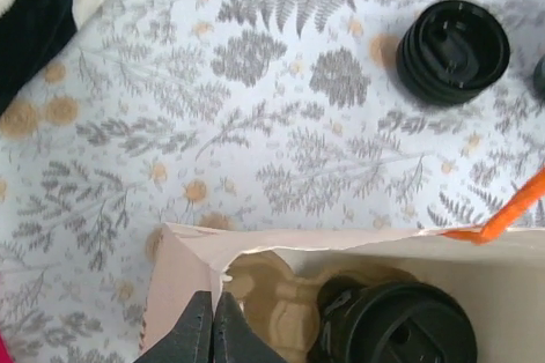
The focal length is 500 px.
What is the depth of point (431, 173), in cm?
46.0
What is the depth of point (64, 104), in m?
0.452
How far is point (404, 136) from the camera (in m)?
0.467
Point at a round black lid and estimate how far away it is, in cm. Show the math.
Position in the image: (454, 47)
Edges: (413, 93), (491, 15)
Size in pixels = √((491 - 413)² + (93 - 15)²) = 110 px
Physical size ≈ 9.6 cm
Distance from the camera = focal length · physical size / size in pixels = 500 · 9.6 / 110 = 43.6 cm
